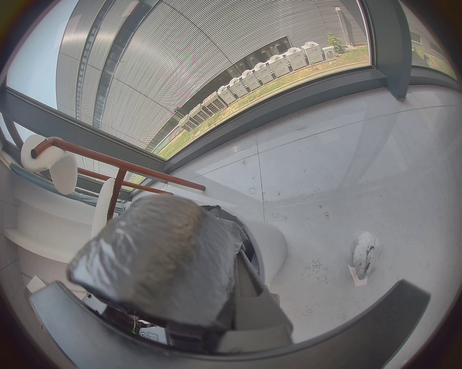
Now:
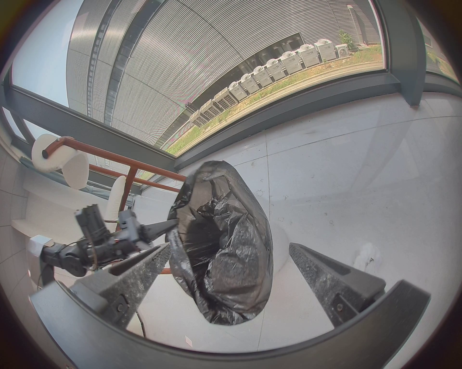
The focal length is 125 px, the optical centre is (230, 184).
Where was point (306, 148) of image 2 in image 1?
[296, 143]
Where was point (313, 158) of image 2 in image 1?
[304, 153]
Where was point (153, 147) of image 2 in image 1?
[143, 150]
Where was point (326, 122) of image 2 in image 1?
[315, 118]
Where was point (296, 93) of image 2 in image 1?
[284, 92]
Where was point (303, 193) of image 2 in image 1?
[296, 188]
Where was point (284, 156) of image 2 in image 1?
[275, 152]
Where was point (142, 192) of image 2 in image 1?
[132, 198]
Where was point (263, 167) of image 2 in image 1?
[255, 165]
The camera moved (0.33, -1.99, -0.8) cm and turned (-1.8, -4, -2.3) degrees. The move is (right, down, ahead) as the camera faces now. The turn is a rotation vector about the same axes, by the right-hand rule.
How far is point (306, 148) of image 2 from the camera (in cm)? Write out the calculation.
Match in image 1: (296, 143)
Lens distortion: too large to triangulate
Depth by eye: about 39.1 cm
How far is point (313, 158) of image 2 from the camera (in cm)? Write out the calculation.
Match in image 1: (304, 153)
Lens distortion: too large to triangulate
Depth by eye: about 36.5 cm
